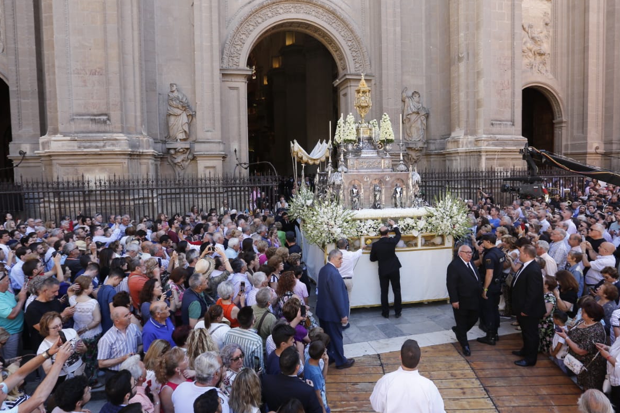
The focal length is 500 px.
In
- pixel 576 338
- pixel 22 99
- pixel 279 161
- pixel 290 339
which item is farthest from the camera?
pixel 279 161

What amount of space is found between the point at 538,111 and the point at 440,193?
45.0ft

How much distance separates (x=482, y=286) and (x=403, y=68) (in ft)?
48.2

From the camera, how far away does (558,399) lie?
5.86 meters

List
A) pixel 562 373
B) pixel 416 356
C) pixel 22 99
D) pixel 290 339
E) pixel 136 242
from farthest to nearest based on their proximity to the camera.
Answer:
pixel 22 99 > pixel 136 242 > pixel 562 373 > pixel 290 339 > pixel 416 356

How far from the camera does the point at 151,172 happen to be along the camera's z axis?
17169mm

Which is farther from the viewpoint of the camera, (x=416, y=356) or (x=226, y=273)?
(x=226, y=273)

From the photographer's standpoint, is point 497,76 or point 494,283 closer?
point 494,283

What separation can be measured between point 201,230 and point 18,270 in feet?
13.9

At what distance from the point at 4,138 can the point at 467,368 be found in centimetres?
2722

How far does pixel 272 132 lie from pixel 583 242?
2745 cm

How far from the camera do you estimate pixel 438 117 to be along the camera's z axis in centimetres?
2128

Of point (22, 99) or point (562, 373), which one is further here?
point (22, 99)

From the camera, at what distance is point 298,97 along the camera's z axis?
30798 mm

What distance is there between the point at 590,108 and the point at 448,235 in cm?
1724

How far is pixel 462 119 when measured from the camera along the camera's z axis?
2000 cm

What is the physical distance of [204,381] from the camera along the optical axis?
389cm

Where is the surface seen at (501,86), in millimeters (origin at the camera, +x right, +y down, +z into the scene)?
(7613, -4796, 19689)

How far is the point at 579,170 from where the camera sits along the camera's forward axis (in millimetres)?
9842

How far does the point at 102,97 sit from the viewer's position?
1579cm

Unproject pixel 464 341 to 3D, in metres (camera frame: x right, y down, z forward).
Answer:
(2.21, 1.93, 7.12)

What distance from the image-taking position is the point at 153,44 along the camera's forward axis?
58.5ft

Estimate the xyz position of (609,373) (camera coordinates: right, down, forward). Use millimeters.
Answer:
(2959, 1652, 4929)
